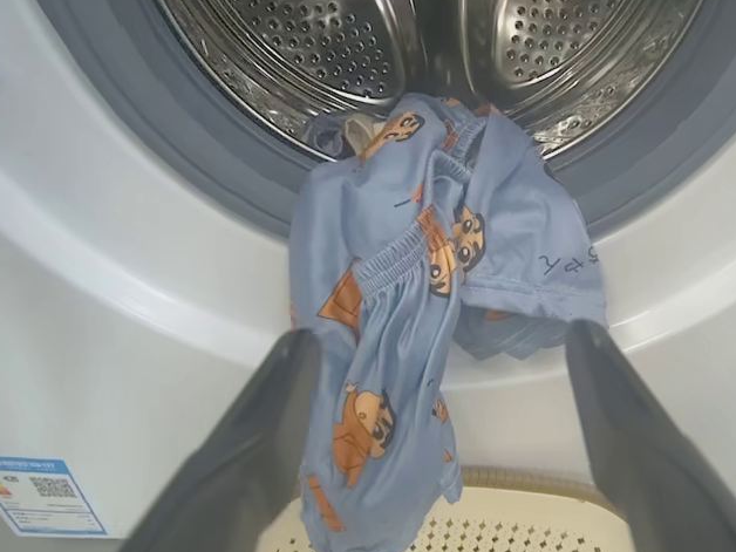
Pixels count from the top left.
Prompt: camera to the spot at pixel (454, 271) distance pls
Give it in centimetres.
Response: approximately 26.6 centimetres

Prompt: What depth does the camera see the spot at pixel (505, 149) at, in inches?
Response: approximately 12.2 inches

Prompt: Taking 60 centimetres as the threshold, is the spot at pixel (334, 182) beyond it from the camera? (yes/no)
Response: no

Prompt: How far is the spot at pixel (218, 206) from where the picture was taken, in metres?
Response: approximately 0.301 metres

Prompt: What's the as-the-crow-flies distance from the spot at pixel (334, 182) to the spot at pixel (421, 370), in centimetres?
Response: approximately 9.8 centimetres

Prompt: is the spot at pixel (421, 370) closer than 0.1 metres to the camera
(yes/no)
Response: no

